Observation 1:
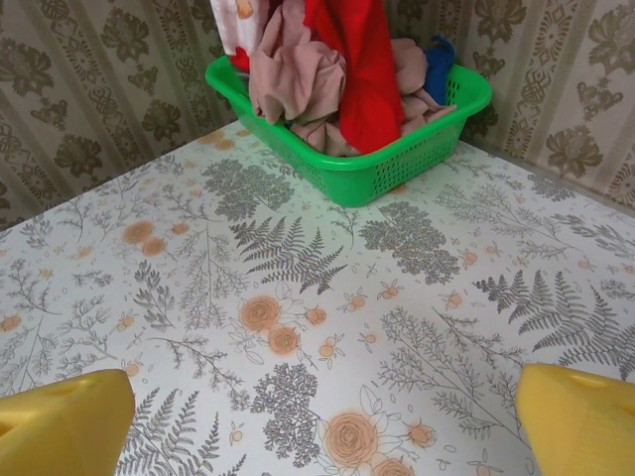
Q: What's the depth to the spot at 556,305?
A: roughly 14.3 inches
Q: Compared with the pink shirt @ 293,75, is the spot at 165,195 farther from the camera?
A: yes
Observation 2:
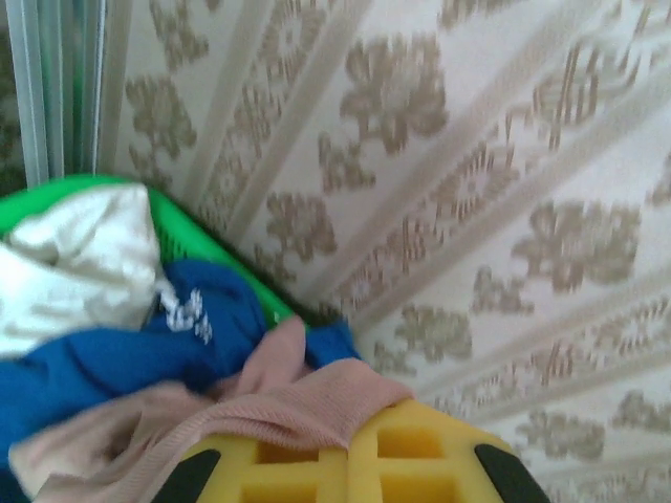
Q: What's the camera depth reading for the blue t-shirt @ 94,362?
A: roughly 10.8 inches
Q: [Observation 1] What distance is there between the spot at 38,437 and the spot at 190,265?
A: roughly 15.5 inches
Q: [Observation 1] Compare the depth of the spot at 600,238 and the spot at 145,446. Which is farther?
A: the spot at 600,238
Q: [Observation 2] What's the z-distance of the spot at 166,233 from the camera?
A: roughly 14.0 inches
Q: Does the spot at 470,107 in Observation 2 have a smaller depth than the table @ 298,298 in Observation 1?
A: yes
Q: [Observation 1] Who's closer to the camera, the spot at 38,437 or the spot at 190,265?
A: the spot at 38,437
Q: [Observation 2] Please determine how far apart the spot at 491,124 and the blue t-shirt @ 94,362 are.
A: roughly 11.5 inches
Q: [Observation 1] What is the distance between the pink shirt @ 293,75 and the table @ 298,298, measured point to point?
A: roughly 9.3 inches
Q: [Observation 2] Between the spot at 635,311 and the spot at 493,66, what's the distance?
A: roughly 6.8 inches
